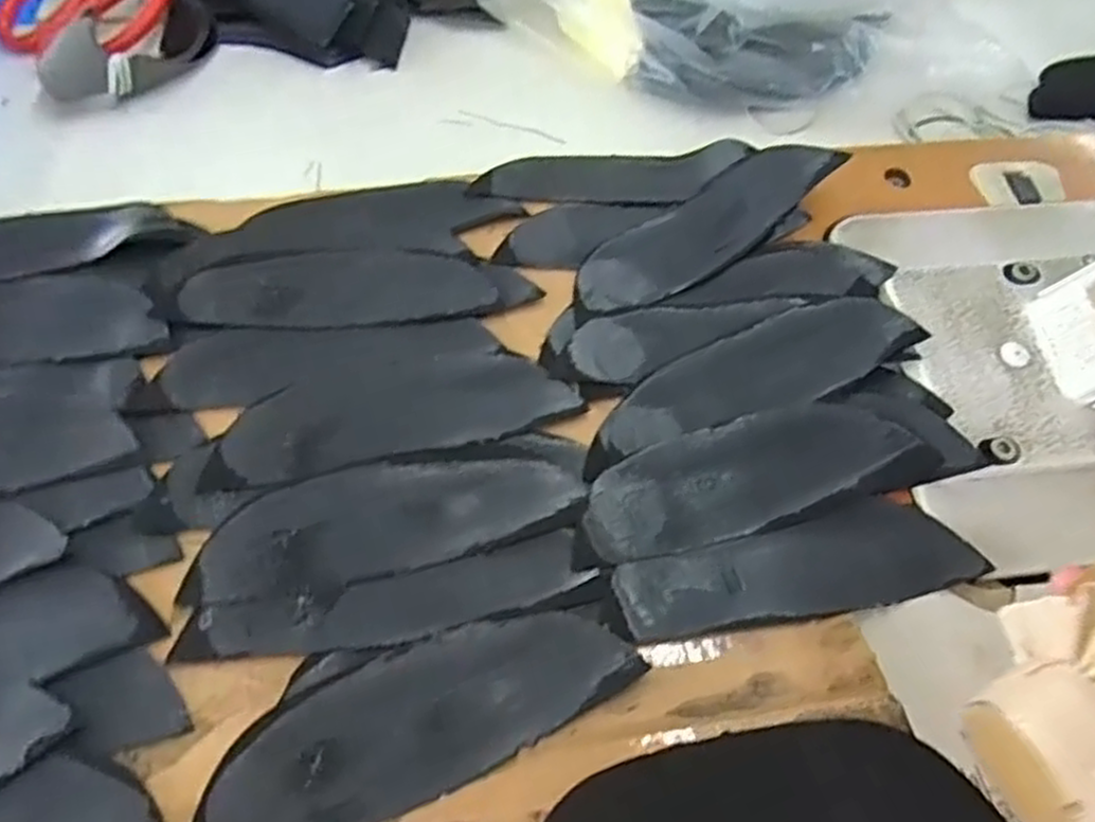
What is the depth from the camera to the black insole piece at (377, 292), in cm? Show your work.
Edge pixels: (179, 288), (539, 290)
Real size across the line of sight ≈ 16.4 cm
Size in pixels = sqrt((539 - 179)^2 + (290 - 288)^2) = 360 px
Focal length ≈ 810 px
Distance = focal length * real size / size in pixels = 810 * 16.4 / 360 = 36.9 cm
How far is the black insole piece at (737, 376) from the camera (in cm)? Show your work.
Edge pixels: (586, 463), (920, 328)
Real size across the line of sight ≈ 15.2 cm
Size in pixels = sqrt((920 - 586)^2 + (463 - 328)^2) = 360 px
Distance = focal length * real size / size in pixels = 810 * 15.2 / 360 = 34.2 cm
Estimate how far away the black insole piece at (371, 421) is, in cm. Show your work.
Edge pixels: (207, 467), (575, 388)
Real size across the line of sight ≈ 15.5 cm
Size in pixels = sqrt((575 - 207)^2 + (467 - 388)^2) = 376 px
Distance = focal length * real size / size in pixels = 810 * 15.5 / 376 = 33.4 cm
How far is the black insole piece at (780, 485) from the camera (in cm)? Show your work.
Edge pixels: (583, 528), (908, 432)
Real size across the line of sight ≈ 13.4 cm
Size in pixels = sqrt((908 - 583)^2 + (528 - 432)^2) = 339 px
Distance = focal length * real size / size in pixels = 810 * 13.4 / 339 = 32.0 cm
